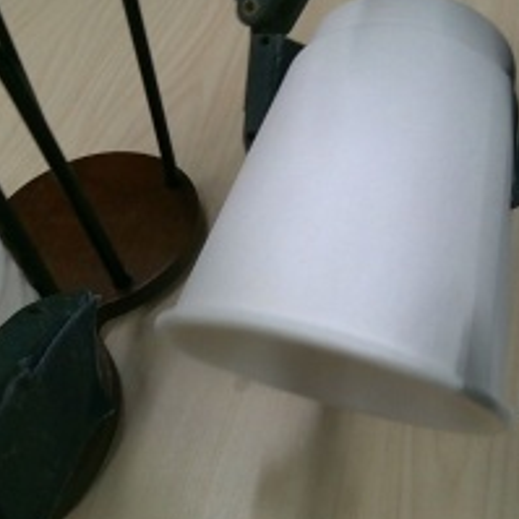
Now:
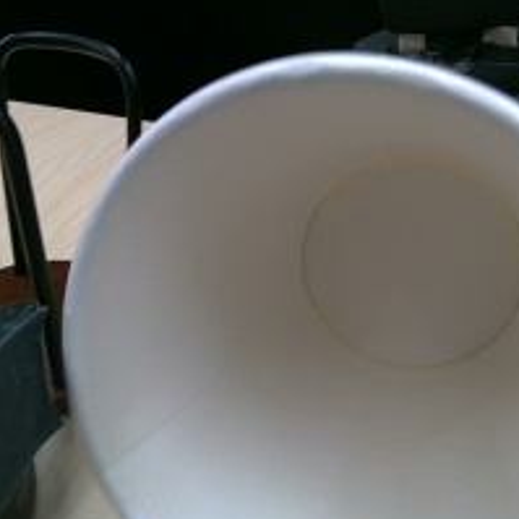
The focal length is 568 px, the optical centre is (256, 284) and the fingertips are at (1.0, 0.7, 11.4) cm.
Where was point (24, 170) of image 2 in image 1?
[30, 98]
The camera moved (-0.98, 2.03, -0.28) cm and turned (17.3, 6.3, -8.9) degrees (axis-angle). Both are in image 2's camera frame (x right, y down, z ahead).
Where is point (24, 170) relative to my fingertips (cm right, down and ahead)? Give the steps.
Same point in image 1: (30, 98)
Lens distortion: small
With the camera's turn undone = (30, 98) rotated by (-17.3, -6.3, 8.9) degrees = (-11, 234)
Disparity in y = 234 − 170 = 64 px
Pixels from centre = 234 − 284 = -50 px
Depth = (focal length × move down − pixels from centre × move ahead) ÷ disparity = (568 × 2.03 − (-50) × (-0.28)) ÷ 64 = (1153.04 − 14) ÷ 64 = 1139.04 ÷ 64 = 17.8 cm
Right of the camera = (x − centre x) × depth ÷ focal length = (24 − 256) × 17.8 ÷ 568 = -7.3 cm
Down from the camera = (y − centre y) × depth ÷ focal length = (170 − 284) × 17.8 ÷ 568 = -3.6 cm
From the fingertips = (right, down, depth) − fingertips = (-7.3, -3.6, 17.8) − (1.0, 0.7, 11.4) = (-8.3, -4.3, 6.4) cm
Is that point where the fingertips would close? no
